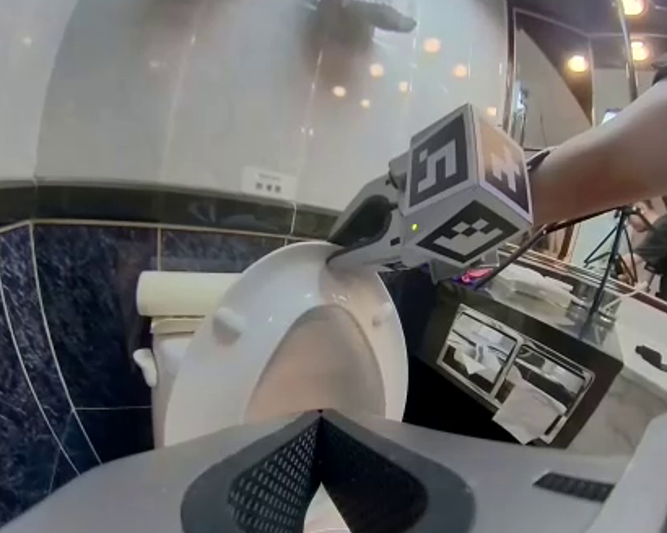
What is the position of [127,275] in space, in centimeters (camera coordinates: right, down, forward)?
(-34.9, 1.0, 34.2)

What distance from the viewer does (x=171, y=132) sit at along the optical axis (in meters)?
0.321

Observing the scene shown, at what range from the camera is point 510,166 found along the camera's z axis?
0.456 feet

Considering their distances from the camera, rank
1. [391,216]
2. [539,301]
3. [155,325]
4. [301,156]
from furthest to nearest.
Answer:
[539,301], [301,156], [155,325], [391,216]

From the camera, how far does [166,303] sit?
1.049 feet

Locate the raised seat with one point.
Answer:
(290, 361)

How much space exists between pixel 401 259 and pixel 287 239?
11.77 inches

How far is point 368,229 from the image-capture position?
28.6 cm

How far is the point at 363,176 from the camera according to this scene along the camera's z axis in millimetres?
523

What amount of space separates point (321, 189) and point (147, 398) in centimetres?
58.6

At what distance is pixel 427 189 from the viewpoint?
15.6 centimetres

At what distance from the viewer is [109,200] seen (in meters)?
0.298

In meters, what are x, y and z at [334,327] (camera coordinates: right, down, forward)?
(0.001, 0.077, 0.306)

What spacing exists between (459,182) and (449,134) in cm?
4.0

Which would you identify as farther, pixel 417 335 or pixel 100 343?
pixel 417 335

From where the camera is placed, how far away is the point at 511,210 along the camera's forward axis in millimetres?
136

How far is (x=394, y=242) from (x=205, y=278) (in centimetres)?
31.0

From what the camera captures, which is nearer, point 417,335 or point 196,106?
point 196,106
